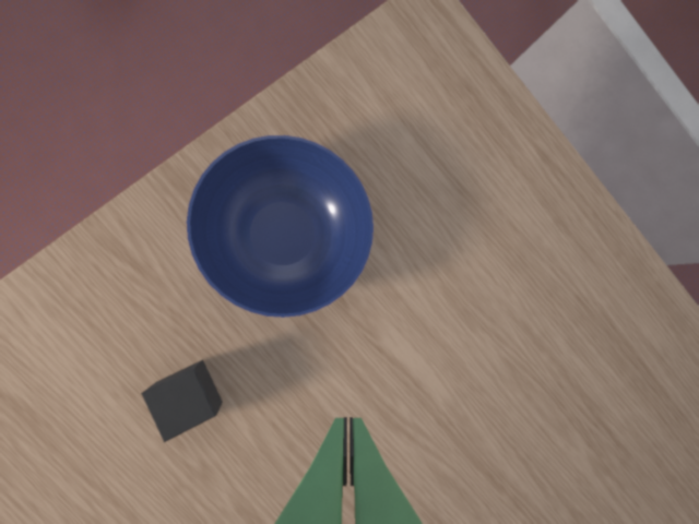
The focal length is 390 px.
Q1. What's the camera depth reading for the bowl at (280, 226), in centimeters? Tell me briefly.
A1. Close to 40.0 cm.

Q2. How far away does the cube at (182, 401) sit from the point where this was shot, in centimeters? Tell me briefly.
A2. Approximately 33.1 cm.

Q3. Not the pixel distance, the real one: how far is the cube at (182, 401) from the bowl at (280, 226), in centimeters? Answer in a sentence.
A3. It's about 18.4 cm.

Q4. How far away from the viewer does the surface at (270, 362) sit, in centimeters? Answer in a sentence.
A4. The surface at (270, 362) sits about 39.1 cm away.

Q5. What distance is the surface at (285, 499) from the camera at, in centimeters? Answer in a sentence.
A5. It's 38.4 cm away.

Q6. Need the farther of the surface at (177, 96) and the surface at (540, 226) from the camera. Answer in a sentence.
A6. That would be the surface at (177, 96).

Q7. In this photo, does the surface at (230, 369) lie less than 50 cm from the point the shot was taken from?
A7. Yes

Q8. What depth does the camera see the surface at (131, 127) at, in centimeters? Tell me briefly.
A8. Depth: 126.9 cm.

